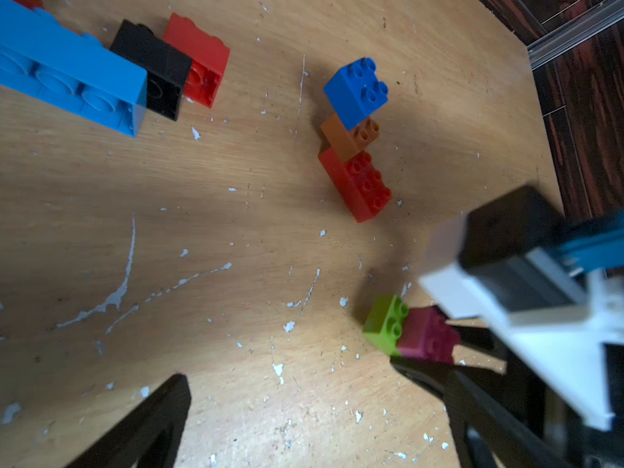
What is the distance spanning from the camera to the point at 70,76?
0.12 m

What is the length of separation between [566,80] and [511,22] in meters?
0.18

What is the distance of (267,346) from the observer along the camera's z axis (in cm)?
17.0

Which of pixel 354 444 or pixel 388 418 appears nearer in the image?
pixel 354 444

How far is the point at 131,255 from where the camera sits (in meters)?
0.14

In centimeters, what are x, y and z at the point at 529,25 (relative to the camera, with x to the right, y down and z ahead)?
(47.7, -43.0, 58.1)

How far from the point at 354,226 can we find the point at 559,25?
2.508ft

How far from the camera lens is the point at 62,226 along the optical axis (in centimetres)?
12.6

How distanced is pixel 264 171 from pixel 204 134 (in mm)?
45

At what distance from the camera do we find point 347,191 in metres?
0.22

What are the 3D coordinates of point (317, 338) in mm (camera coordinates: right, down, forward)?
(4, 72, 191)

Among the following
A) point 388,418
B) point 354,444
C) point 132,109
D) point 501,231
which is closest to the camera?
point 501,231

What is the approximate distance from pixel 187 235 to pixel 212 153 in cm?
5.4

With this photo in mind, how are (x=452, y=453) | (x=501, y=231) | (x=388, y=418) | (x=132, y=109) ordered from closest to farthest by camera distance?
(x=501, y=231), (x=132, y=109), (x=388, y=418), (x=452, y=453)

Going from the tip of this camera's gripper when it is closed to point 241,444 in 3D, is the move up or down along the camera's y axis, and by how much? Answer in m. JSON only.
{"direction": "down", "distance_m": 0.063}

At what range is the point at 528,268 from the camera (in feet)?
0.27

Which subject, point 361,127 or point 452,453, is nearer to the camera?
point 361,127

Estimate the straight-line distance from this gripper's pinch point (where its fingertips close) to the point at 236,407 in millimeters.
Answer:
85

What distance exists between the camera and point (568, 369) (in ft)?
0.32

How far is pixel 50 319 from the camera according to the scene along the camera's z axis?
0.12 meters

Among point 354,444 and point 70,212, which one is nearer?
point 70,212

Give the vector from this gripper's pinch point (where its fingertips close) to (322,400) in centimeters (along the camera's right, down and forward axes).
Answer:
(0.8, 5.9, 9.0)

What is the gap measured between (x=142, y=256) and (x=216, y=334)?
0.06 metres

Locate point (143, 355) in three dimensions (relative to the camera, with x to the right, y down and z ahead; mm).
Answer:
(-87, 58, 134)

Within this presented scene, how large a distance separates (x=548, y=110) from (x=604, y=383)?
0.76 m

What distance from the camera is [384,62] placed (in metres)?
0.30

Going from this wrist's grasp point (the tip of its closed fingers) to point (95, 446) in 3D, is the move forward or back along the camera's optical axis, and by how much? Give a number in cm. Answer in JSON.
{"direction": "back", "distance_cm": 3.3}
